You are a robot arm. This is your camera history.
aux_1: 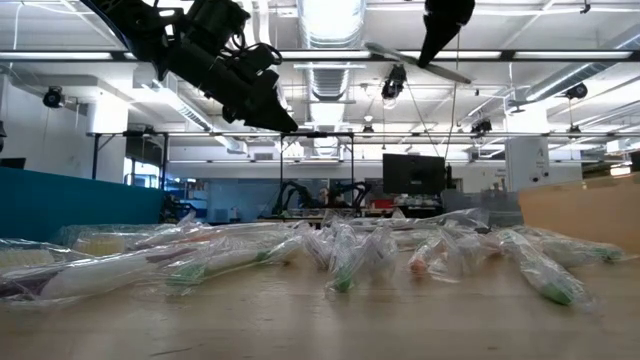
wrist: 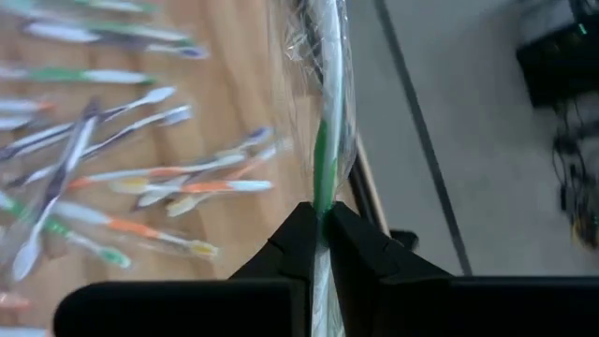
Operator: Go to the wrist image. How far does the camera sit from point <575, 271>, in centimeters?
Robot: 211.1 cm.
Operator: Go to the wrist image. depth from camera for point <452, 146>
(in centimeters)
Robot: 181.3 cm.
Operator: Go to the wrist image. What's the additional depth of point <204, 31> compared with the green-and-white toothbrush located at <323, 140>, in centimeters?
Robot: 29.0 cm.
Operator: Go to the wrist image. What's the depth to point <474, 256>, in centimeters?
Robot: 174.3 cm.
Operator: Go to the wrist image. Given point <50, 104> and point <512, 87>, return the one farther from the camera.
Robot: Point <512, 87>.
